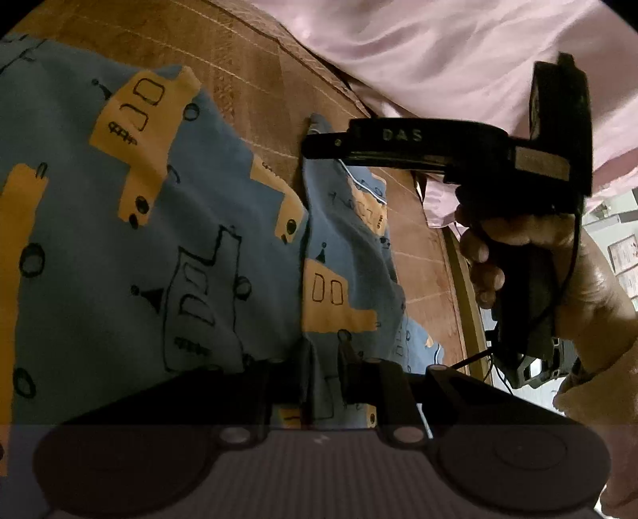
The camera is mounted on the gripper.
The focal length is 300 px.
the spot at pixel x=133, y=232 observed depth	9.9cm
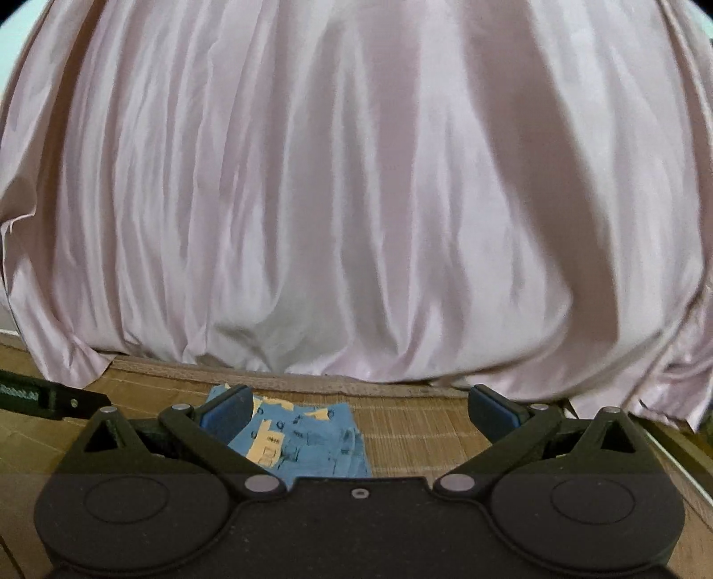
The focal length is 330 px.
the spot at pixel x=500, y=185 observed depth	43.8cm
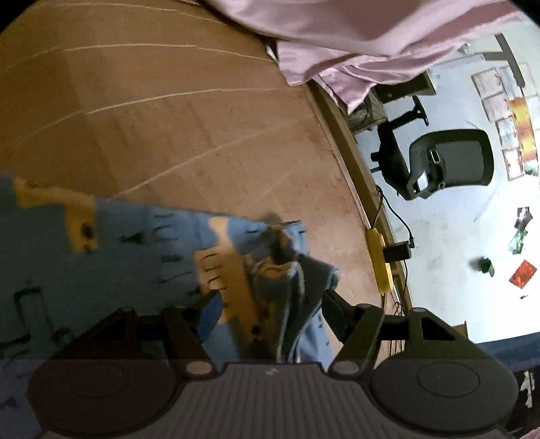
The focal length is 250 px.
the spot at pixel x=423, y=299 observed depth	212.2cm
